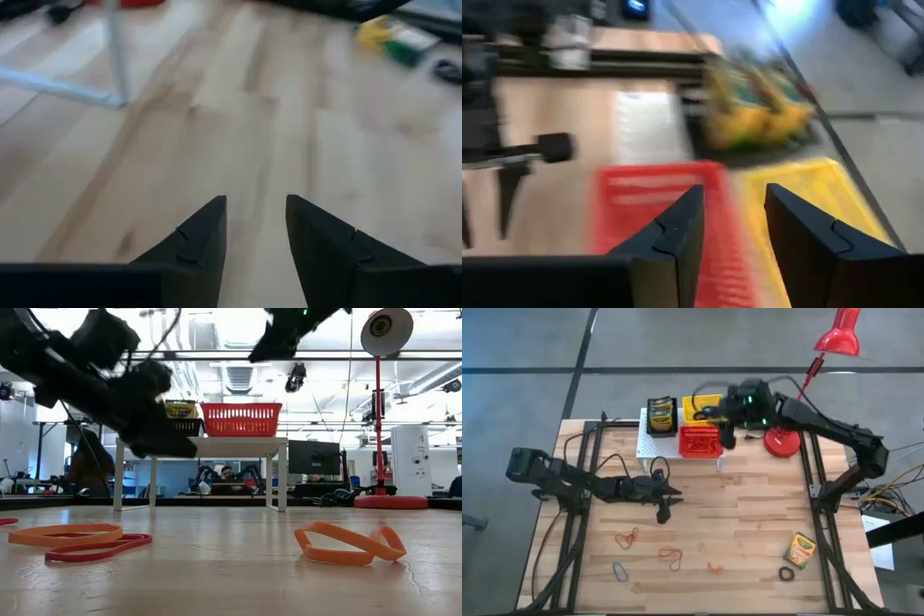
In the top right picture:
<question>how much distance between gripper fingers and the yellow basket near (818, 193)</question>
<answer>My estimate: 23 cm.</answer>
